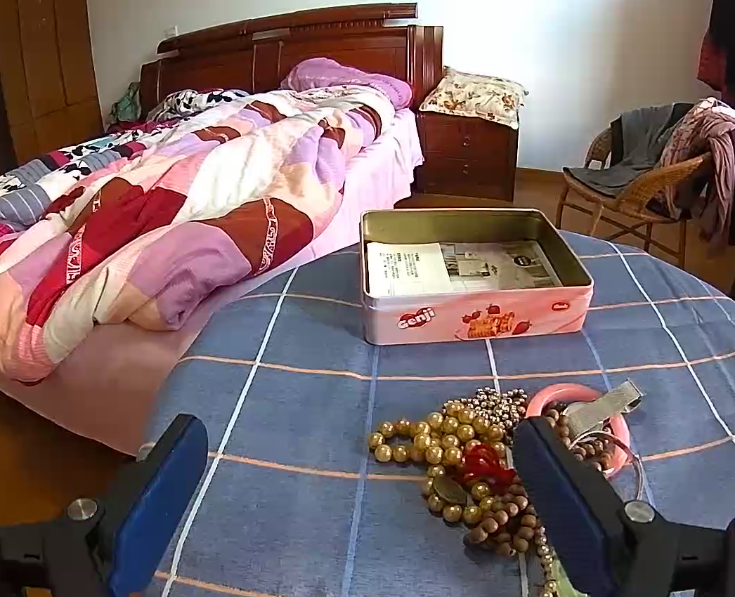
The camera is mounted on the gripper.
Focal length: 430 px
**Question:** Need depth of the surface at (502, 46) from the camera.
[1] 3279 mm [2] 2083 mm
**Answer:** [2] 2083 mm

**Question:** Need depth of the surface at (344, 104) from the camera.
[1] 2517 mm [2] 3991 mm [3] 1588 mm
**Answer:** [3] 1588 mm

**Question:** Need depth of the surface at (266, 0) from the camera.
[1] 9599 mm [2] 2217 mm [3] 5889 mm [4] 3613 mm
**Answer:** [2] 2217 mm

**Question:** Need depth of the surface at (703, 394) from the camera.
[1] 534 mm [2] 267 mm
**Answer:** [2] 267 mm

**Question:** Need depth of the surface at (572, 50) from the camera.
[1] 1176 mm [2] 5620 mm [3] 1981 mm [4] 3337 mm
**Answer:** [3] 1981 mm

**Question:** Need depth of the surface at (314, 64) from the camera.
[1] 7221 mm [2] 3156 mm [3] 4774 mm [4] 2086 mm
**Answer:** [4] 2086 mm

